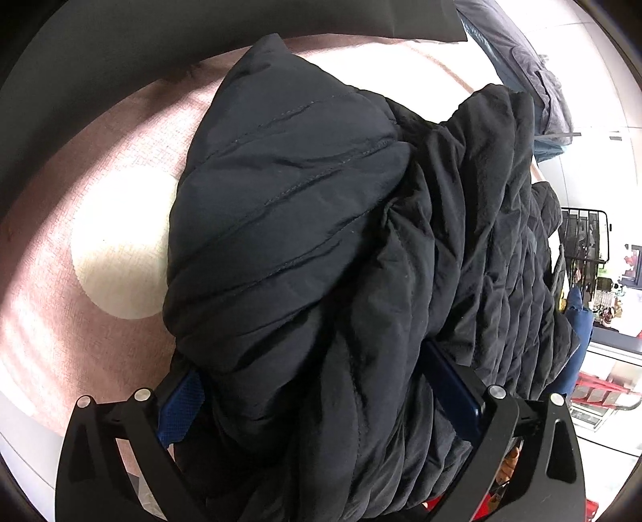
need distance point <216, 128> to point <370, 320>
(A) 188 millimeters
(B) 89 millimeters
(B)
Can you tell how far point <458, 326> is from the camera?
(A) 144 millimeters
(B) 66 millimeters
(C) 98 millimeters
(C)
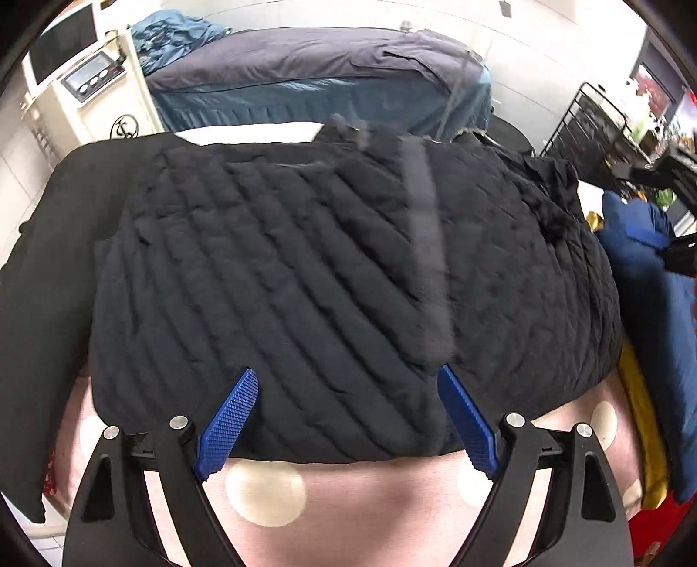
need distance point <482, 90> to point <371, 97>
(A) 380 millimeters
(B) 243 millimeters
(A)
Can you tell how far point <482, 90> is from the camera?
(A) 156 millimeters
(B) 1209 millimeters
(C) 309 millimeters
(D) 611 millimeters
(D)
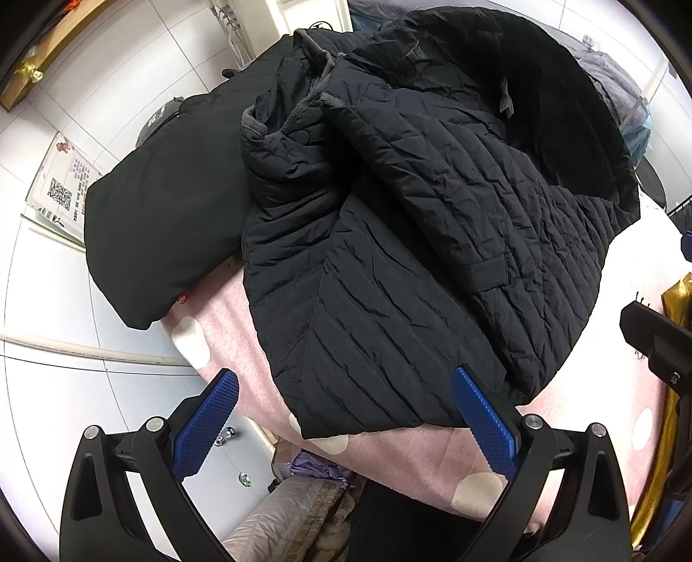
need distance point <192, 87> to point <449, 207>
(A) 1526 millimeters
(B) 3282 millimeters
(A)
Can you tell how far point <237, 212> is from the camera?
(A) 246 millimeters
(B) 470 millimeters
(A)
